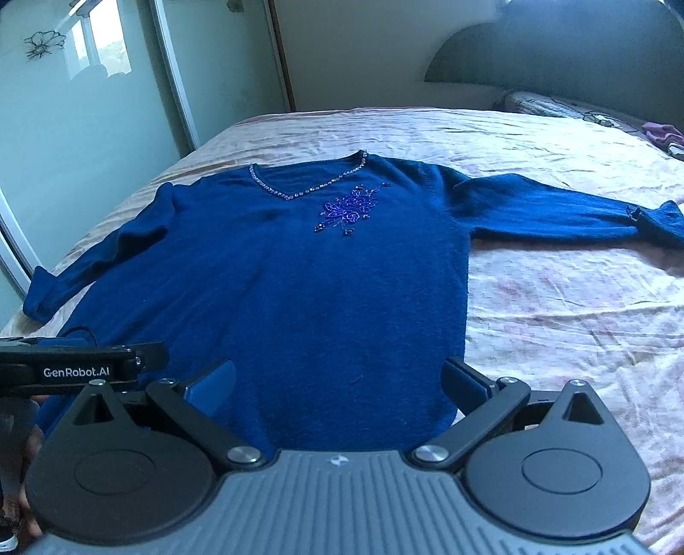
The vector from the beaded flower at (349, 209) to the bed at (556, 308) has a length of twenty-three centimetres.
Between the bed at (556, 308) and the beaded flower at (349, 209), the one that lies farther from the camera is the beaded flower.
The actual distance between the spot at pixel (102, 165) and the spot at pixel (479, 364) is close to one hundred one centimetres.
